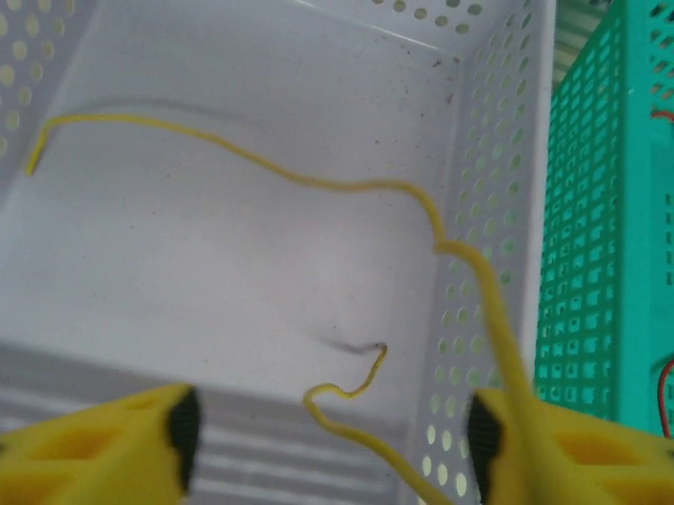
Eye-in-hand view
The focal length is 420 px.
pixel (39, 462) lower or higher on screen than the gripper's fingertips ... lower
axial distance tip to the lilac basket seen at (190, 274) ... 0.12 m
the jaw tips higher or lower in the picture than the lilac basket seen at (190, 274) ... lower
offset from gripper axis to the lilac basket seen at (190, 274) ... left: 0.08 m, then down: 0.03 m
